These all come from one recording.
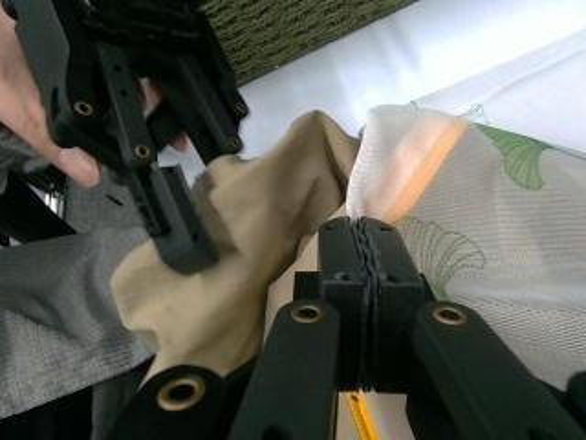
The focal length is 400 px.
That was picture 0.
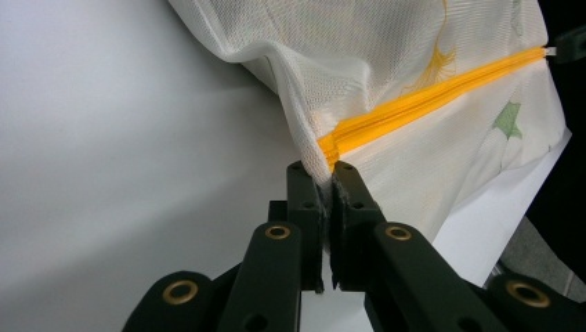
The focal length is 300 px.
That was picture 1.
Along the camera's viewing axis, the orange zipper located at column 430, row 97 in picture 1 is 17.4cm out.
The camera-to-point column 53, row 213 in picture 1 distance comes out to 10.3cm.
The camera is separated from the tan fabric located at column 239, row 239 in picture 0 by 17.5cm.
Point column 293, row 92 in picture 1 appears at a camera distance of 10.6cm.
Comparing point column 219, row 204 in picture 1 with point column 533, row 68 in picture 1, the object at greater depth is point column 533, row 68 in picture 1.
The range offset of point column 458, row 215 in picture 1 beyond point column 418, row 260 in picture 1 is 14.1cm.
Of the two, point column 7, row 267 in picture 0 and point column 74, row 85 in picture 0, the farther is point column 7, row 267 in picture 0.
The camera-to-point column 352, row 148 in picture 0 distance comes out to 18.5cm.
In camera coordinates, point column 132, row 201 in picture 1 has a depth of 11.5cm.
